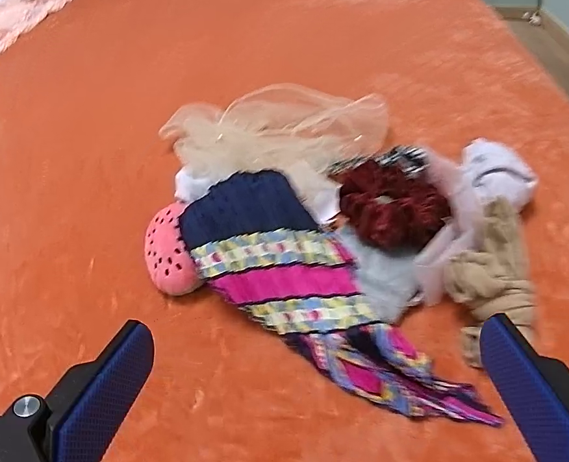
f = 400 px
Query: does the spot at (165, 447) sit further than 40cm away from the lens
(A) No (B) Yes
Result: A
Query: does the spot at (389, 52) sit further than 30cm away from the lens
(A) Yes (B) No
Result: A
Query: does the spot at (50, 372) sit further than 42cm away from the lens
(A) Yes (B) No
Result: B
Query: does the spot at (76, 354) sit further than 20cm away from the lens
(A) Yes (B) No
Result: A
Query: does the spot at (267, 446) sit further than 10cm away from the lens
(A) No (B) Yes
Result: B
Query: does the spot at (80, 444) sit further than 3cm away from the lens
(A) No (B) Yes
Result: B
